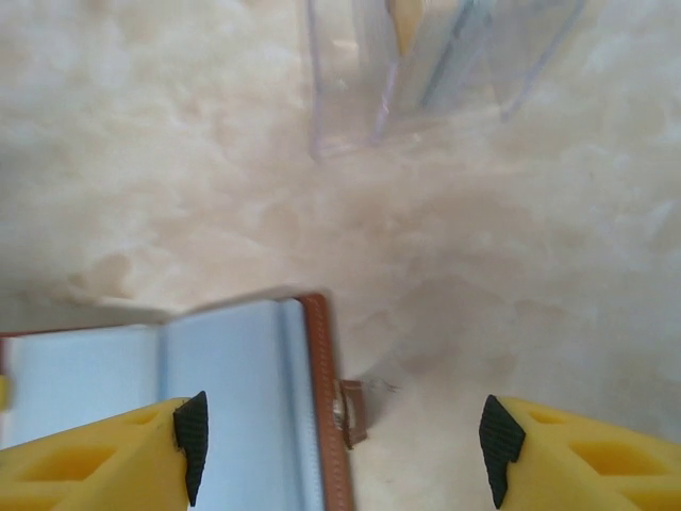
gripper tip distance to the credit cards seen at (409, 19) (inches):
5
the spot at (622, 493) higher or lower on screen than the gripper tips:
lower
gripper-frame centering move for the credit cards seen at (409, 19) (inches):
1 right; 3 up
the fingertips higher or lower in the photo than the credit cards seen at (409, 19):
lower
